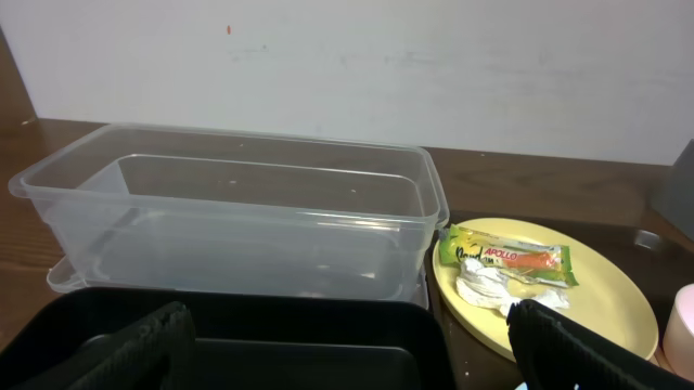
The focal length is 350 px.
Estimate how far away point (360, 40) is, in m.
0.521
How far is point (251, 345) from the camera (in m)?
0.263
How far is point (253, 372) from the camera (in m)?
0.245
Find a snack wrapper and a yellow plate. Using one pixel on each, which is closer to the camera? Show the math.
Snack wrapper: pixel (536, 263), depth ≈ 34.6 cm
Yellow plate: pixel (611, 309), depth ≈ 31.3 cm
Depths: 31.3 < 34.6
Closer to the camera: yellow plate
